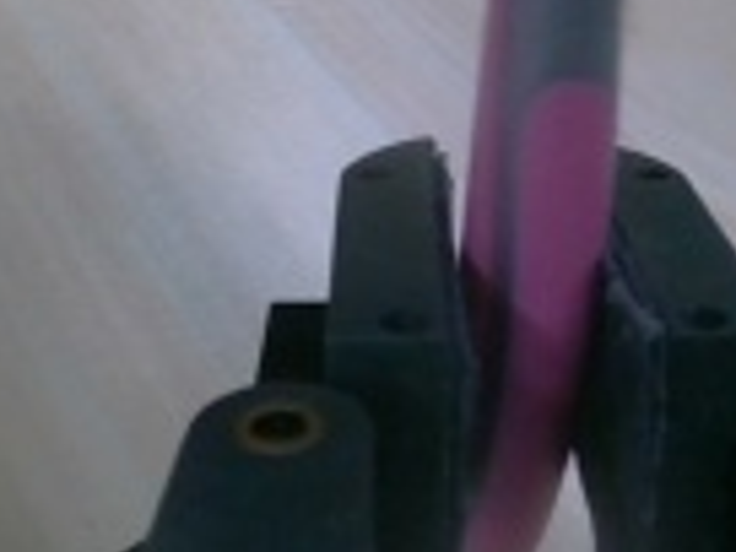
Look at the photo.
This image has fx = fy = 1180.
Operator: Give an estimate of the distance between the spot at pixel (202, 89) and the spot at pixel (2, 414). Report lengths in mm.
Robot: 68mm.
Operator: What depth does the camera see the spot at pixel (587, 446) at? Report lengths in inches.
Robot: 3.5in.
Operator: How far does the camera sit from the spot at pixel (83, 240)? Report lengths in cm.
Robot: 20.4cm.
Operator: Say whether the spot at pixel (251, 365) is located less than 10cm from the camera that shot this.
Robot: No.
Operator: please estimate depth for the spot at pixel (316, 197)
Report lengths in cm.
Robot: 20.2cm.
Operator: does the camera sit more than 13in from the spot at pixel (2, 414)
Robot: No.
